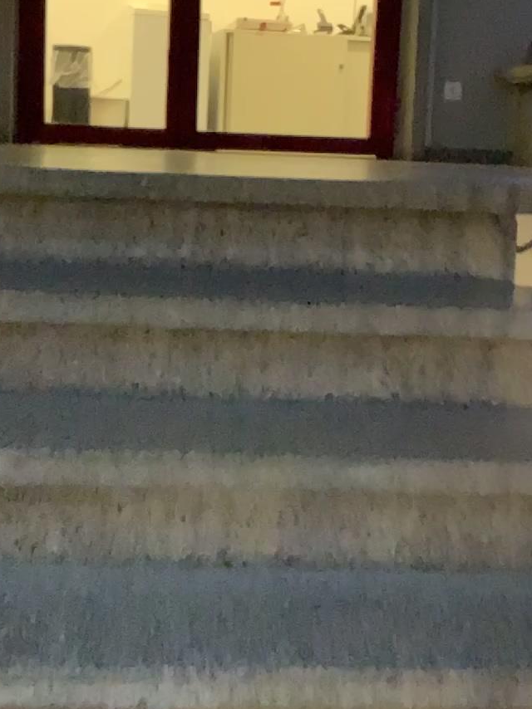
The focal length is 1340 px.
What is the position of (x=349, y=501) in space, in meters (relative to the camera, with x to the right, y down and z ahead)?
(0.11, 0.20, 1.80)

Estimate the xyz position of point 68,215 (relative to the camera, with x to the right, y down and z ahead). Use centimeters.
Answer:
(-34, -24, 228)

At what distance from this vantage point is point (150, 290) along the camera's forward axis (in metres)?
2.04

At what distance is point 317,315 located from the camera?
205cm

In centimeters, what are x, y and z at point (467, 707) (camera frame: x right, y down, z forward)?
(22, 39, 150)

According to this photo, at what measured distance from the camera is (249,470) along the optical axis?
1784 mm

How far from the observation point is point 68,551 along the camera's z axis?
70.3 inches

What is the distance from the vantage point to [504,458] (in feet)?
6.09

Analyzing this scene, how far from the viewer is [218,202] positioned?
7.58 feet

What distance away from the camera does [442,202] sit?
232cm

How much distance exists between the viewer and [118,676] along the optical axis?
1.46 metres

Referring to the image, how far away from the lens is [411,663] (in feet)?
4.98
